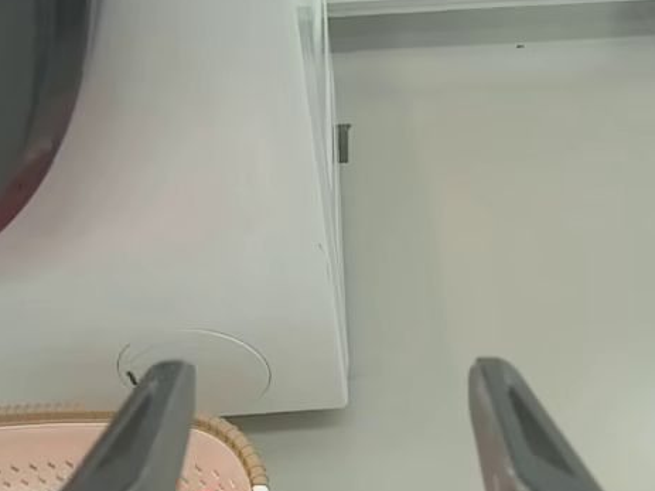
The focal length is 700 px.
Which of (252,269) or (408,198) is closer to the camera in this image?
(252,269)

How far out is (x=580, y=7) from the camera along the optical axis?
1.08 metres

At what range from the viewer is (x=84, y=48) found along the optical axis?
33.6cm

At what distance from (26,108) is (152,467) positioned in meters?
0.30

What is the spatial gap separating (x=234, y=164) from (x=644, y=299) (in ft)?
1.38

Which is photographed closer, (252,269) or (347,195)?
(252,269)

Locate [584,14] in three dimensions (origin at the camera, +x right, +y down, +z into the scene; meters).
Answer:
(0.373, -0.331, 1.068)

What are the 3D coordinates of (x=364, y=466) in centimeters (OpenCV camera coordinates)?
(2.8, 17.3, 53.6)

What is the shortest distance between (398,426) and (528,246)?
0.25 m

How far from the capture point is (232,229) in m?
0.43

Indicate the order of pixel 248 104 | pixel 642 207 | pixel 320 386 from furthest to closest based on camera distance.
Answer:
pixel 642 207 > pixel 320 386 > pixel 248 104

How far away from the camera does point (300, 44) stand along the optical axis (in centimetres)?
36.5

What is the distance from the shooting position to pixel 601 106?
881mm

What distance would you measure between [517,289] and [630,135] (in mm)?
293

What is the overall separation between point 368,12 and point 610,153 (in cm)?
37.6

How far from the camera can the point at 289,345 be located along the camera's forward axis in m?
0.50

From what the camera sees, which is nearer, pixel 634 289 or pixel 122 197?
pixel 122 197

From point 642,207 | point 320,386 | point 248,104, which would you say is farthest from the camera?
point 642,207

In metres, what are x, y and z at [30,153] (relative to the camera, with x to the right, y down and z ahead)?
(-0.145, -0.044, 0.362)

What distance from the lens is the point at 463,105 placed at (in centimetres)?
92.3

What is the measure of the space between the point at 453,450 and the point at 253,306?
0.661ft

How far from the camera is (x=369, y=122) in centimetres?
92.4

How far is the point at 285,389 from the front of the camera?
529mm
